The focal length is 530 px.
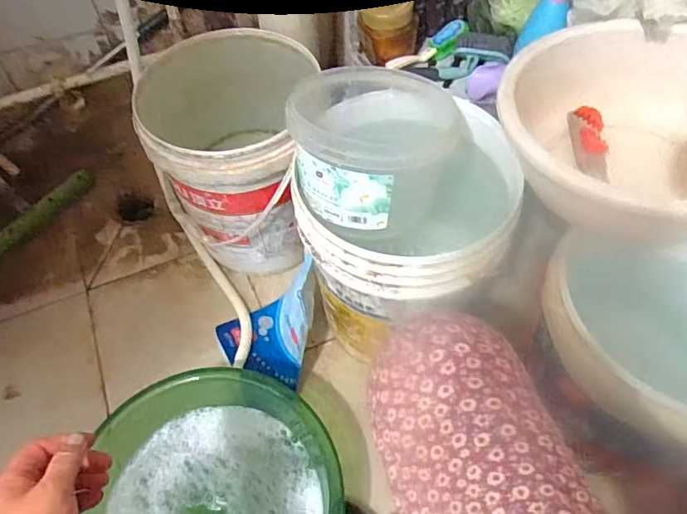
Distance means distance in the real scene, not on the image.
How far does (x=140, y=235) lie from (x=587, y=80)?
864mm

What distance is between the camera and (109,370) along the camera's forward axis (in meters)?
0.93

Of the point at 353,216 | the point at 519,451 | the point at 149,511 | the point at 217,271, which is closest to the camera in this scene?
the point at 519,451

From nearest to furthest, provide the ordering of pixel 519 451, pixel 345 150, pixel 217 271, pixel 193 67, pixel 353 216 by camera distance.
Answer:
pixel 519 451 < pixel 345 150 < pixel 353 216 < pixel 193 67 < pixel 217 271

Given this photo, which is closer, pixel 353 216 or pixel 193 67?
pixel 353 216

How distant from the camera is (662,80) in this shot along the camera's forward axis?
69.4 centimetres

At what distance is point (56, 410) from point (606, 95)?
96.7cm

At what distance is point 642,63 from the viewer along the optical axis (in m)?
0.69

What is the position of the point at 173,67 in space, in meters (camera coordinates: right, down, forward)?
(-0.291, -0.325, 0.902)

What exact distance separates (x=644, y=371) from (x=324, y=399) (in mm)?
503

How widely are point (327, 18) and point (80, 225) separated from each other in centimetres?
71.5

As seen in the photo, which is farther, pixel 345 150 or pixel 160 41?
pixel 160 41

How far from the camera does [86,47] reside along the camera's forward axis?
3.301 feet

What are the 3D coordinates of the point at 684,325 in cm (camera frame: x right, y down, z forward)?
(48.0, 9.6, 74.1)

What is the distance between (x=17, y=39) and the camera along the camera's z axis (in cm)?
95.0

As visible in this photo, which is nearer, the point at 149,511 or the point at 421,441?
the point at 421,441

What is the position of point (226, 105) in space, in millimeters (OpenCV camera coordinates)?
(-217, -280, 974)

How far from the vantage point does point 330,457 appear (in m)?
0.70

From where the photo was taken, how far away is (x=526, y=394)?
0.40 metres

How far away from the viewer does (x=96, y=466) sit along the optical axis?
43.7cm

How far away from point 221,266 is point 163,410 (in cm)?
31.3

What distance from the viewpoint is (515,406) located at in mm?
391

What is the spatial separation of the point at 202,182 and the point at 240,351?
0.31m
